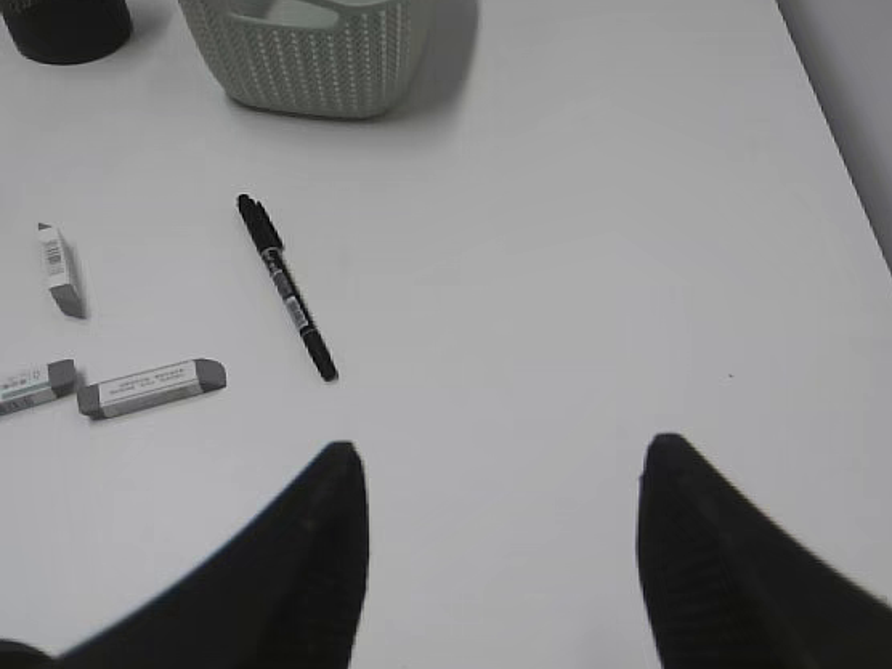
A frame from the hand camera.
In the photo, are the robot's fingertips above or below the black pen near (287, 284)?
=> The robot's fingertips appear below the black pen near (287, 284) in the photo.
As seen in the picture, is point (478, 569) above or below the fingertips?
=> In the picture, point (478, 569) is below the fingertips.
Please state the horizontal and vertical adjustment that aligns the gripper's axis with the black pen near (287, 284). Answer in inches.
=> Move the gripper 4.4 in left and 3.1 in down.
